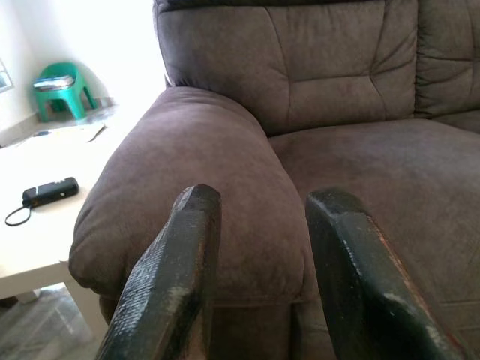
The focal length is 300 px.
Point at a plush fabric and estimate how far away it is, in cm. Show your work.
Location: (334, 64)
Edge pixels: (167, 73), (414, 64)
Span in the image = sqrt((414 - 167)^2 + (73 - 64)^2) = 247 px
Real span: about 65.0 cm
Distance = focal length * real span / span in the image = 300 * 65.0 / 247 = 78.9 cm
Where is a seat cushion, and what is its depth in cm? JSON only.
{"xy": [412, 170], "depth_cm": 50.8}
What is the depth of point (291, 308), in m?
0.36
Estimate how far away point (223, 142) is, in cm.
40.6
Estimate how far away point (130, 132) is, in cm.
46.5
